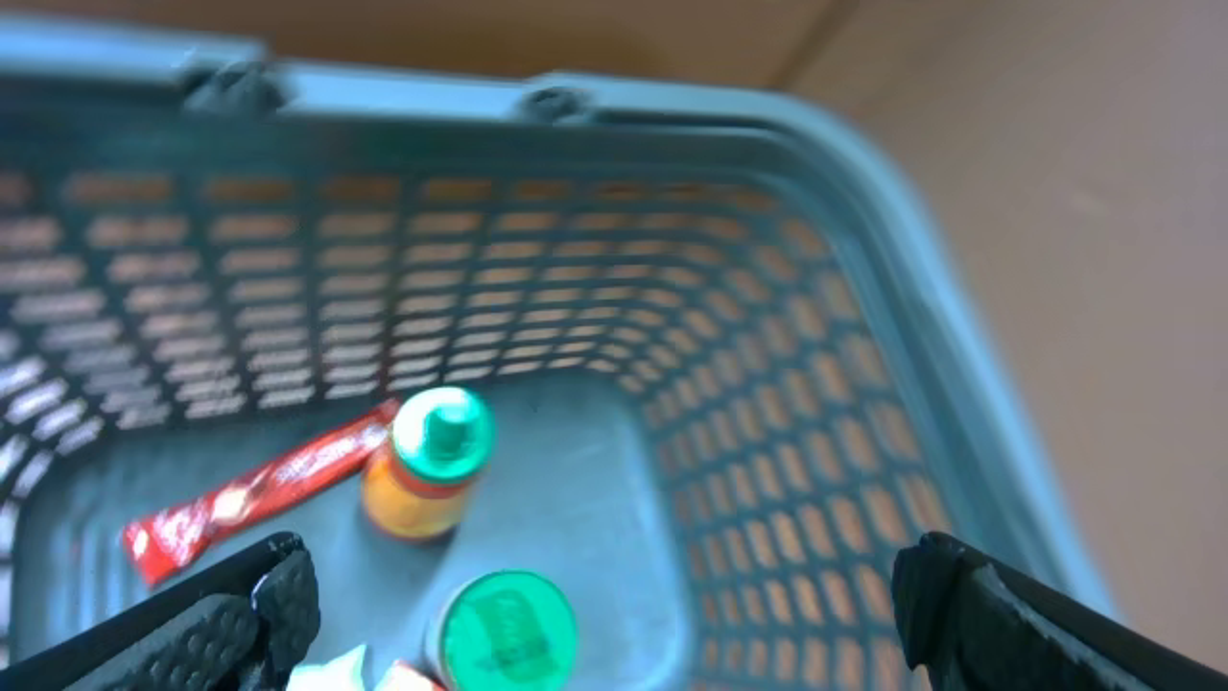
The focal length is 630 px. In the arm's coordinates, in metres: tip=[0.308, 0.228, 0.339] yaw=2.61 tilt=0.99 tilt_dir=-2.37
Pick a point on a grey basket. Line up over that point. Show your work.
Grey basket: at (304, 237)
Going straight down, the gripper lands at: (403, 639)
Gap right in the picture ≈ -0.078 m
Gap up in the picture ≈ 0.139 m
Picture right, in the arm's axes = (cos(yaw), sin(yaw)) = (cos(2.61), sin(2.61)) = (-0.862, 0.507)
Picture up, in the arm's axes = (-sin(yaw), cos(yaw)) = (-0.507, -0.862)
Move = gap right × picture right + gap up × picture up = -0.078 × (-0.862, 0.507) + 0.139 × (-0.507, -0.862) = (-0.003, -0.159) m
New position = tip + move = (0.308, 0.228) + (-0.003, -0.159) = (0.305, 0.069) m
Length of the move = √((-0.003)² + (-0.159)²) = 0.159 m
Lined up already (within 0.02 m)? 0.159 ≥ 0.02, so no
